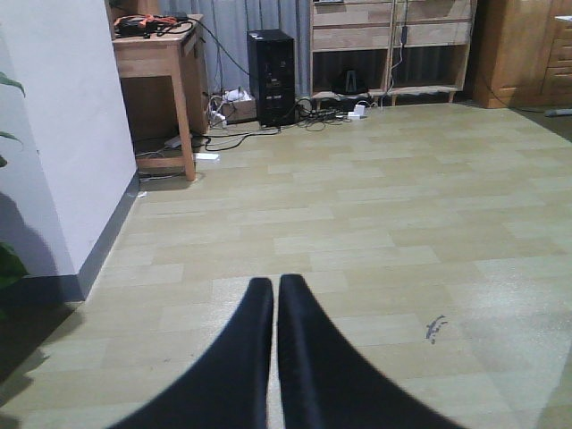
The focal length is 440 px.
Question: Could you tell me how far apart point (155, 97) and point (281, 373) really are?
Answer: 3007 millimetres

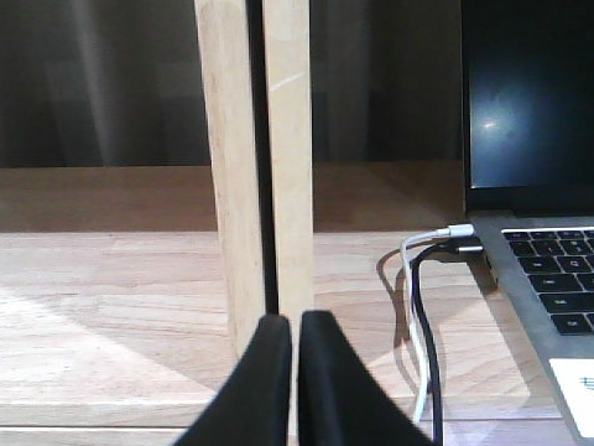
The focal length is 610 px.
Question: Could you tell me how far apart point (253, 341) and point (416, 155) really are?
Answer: 592 millimetres

